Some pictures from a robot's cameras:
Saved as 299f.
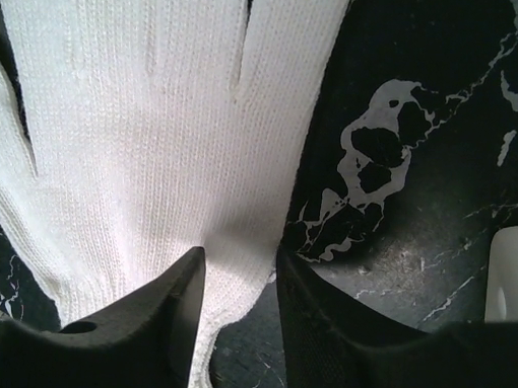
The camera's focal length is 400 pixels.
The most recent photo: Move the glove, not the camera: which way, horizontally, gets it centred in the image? right
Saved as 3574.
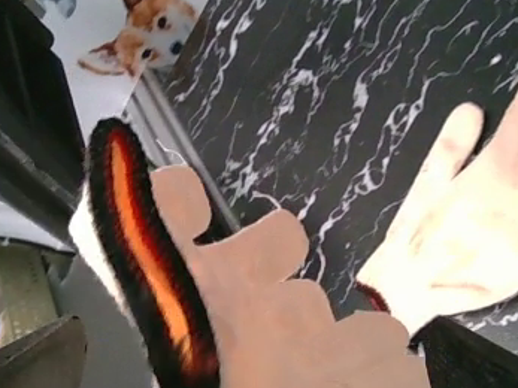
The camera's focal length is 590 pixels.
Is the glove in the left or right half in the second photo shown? right
